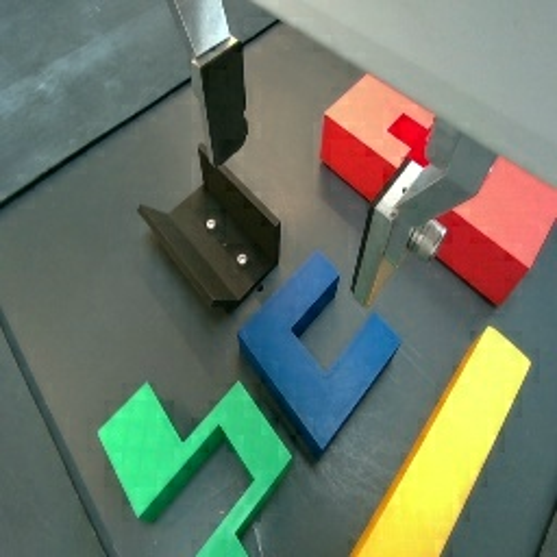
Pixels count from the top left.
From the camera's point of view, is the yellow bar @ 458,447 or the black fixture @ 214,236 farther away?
The black fixture.
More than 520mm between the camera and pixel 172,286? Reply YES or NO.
NO.
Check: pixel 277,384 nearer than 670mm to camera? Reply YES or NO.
YES.
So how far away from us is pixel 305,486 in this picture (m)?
0.266m.
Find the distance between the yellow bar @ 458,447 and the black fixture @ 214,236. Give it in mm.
262mm.
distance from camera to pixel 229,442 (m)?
0.265m.
